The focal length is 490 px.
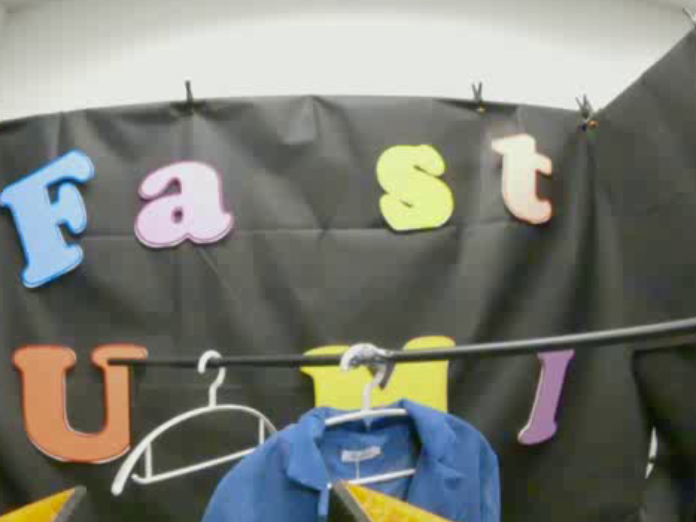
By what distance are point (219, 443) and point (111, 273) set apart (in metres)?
0.472

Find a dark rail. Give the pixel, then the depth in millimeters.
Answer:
(532, 345), 492 millimeters

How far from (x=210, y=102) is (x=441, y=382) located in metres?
0.925

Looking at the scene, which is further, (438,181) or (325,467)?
(438,181)

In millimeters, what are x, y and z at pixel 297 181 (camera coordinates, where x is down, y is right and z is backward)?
(-207, -111, -1073)

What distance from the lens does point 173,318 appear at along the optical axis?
36.30 inches

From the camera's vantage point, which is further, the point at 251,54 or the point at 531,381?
the point at 251,54

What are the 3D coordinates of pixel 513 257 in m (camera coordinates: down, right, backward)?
(-0.013, 0.387, -1.059)

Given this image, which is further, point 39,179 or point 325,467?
point 39,179

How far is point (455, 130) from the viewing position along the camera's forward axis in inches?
46.09

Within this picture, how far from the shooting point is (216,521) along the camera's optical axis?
1.434 ft

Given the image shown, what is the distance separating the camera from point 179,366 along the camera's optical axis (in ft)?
2.174

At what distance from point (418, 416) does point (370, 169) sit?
726mm

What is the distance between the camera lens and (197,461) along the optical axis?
2.793 ft

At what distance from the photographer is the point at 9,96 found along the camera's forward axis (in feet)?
5.085

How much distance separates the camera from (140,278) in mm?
932

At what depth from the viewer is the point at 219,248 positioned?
38.75 inches

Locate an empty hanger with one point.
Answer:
(191, 440)

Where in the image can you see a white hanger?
(367, 412)

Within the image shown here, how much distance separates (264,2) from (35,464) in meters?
2.103
